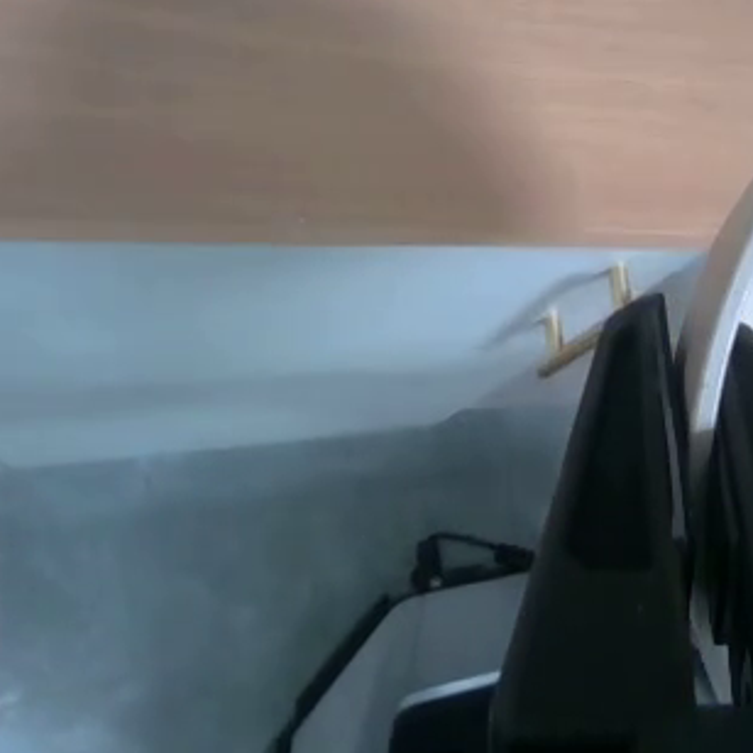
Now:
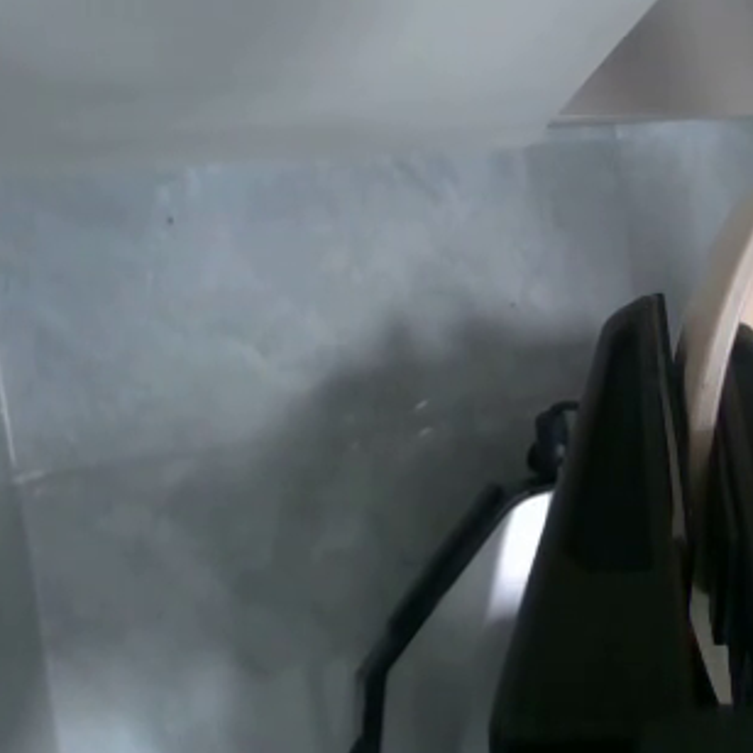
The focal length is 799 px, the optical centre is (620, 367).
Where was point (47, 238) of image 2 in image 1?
[49, 505]
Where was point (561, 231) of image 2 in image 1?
[449, 480]
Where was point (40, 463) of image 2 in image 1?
[18, 685]
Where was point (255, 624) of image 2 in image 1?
out of view
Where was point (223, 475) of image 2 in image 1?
[167, 689]
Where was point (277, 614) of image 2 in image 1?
out of view
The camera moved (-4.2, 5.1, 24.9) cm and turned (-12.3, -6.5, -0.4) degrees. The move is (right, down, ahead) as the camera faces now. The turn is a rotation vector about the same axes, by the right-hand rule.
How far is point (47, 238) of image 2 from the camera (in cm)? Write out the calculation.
Same point in image 1: (49, 505)
Lens distortion: too large to triangulate
Depth ≈ 56.9 cm
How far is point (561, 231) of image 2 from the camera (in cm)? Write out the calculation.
Same point in image 1: (449, 480)
Lens distortion: small
Without the rotation = (449, 480) rotated by (12.3, 6.5, 0.4) degrees = (543, 306)
Parallax in y = 306 − 231 = 75 px
Pixels from centre = 306 − 367 = -61 px
Depth = (focal length × move down − pixels from centre × move ahead) ÷ parallax = (799 × 5.1 − (-61) × 24.9) ÷ 75 = (4074.9 − (-1518.9)) ÷ 75 = 5593.8 ÷ 75 = 74.6 cm
